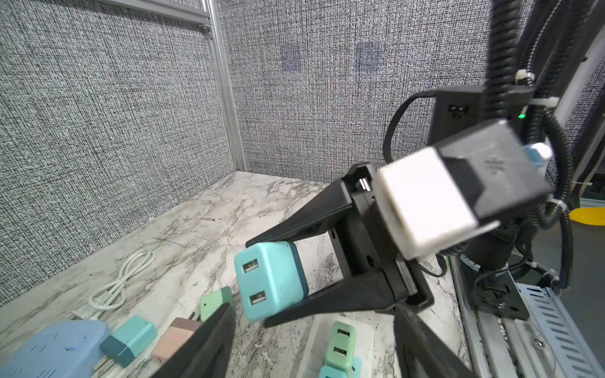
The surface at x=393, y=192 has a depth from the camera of 8 cm.
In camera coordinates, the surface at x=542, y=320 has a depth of 29 cm.
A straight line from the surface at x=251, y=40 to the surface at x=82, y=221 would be 64 cm long.
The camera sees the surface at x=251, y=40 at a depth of 68 cm.
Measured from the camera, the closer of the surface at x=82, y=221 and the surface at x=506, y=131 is the surface at x=506, y=131.
